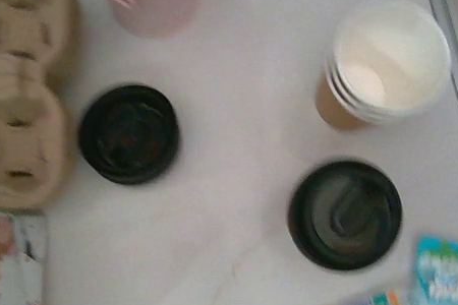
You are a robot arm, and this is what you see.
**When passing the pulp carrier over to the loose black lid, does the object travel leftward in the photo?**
no

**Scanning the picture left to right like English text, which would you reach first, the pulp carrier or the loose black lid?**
the pulp carrier

